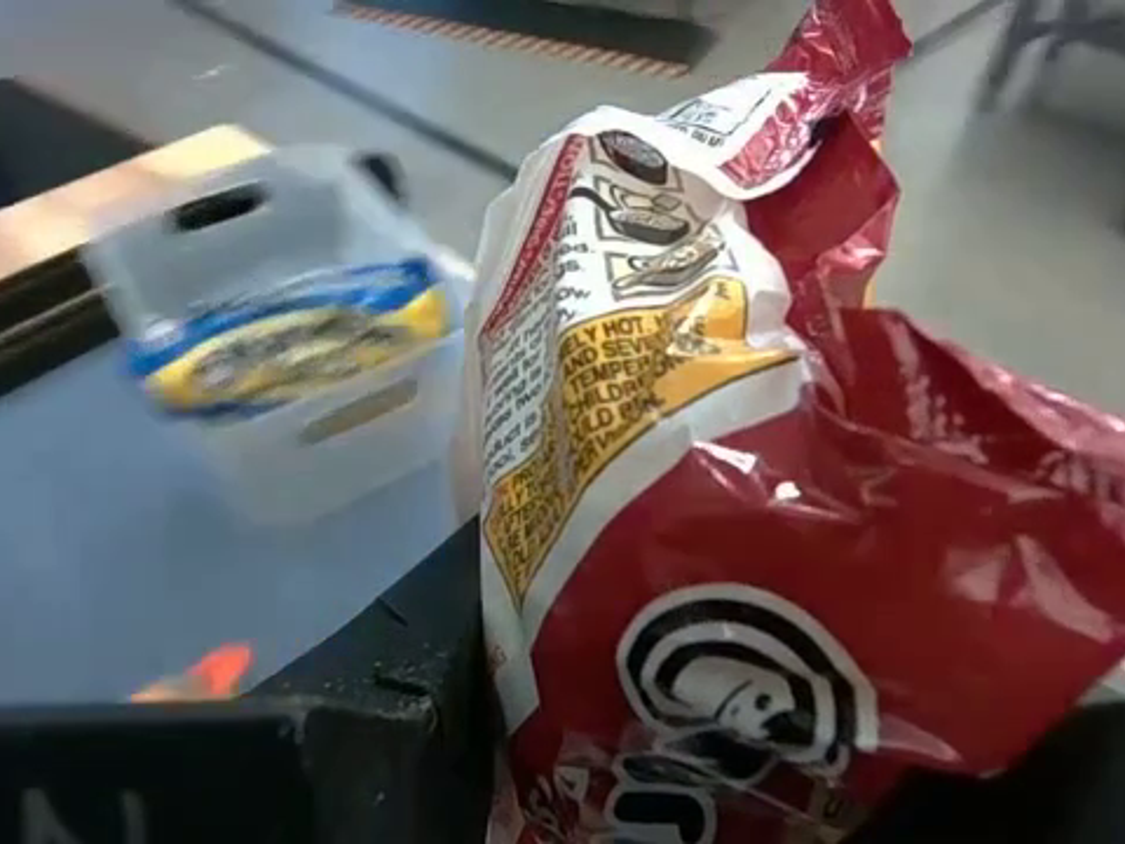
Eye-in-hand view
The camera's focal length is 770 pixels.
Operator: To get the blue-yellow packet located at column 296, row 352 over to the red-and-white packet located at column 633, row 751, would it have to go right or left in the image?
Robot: right
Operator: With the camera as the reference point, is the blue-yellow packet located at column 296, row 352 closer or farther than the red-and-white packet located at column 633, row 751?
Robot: farther
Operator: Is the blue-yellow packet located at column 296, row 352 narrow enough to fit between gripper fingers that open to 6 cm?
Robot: yes
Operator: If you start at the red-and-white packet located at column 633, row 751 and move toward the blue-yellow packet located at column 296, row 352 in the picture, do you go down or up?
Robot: up
